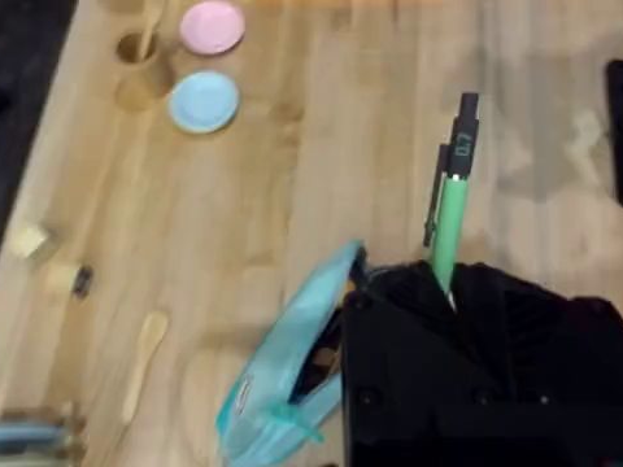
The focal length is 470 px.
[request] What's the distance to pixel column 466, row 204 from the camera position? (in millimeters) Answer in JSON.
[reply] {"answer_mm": 543}
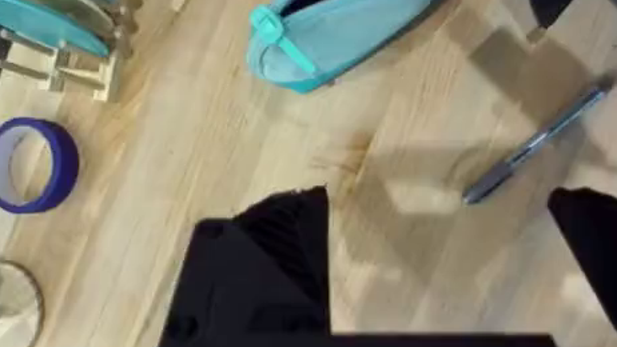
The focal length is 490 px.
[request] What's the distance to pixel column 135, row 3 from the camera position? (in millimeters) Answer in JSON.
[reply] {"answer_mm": 491}
